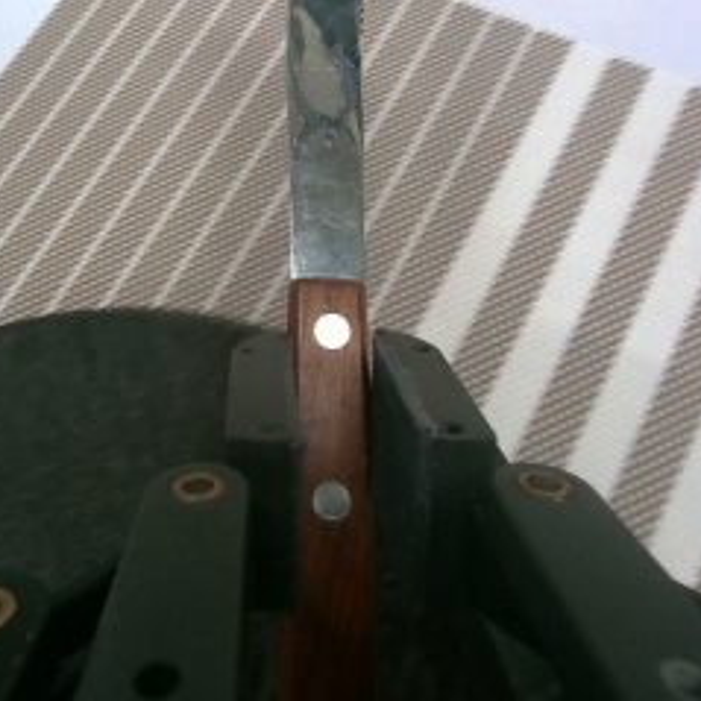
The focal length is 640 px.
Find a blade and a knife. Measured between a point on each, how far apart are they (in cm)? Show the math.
Blade: at (321, 48), depth ≈ 10.2 cm
Knife: at (329, 632), depth ≈ 8.4 cm
Difference across the image ≈ 8.6 cm
Depth difference = 10.2 - 8.4 = 1.8 cm
Distance = sqrt(difference across the image^2 + depth difference^2) = sqrt(8.6^2 + 1.8^2) = 8.8 cm
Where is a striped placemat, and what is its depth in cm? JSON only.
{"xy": [632, 233], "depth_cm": 16.5}
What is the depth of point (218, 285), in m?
0.170
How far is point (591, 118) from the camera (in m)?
0.176
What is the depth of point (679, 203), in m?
0.166
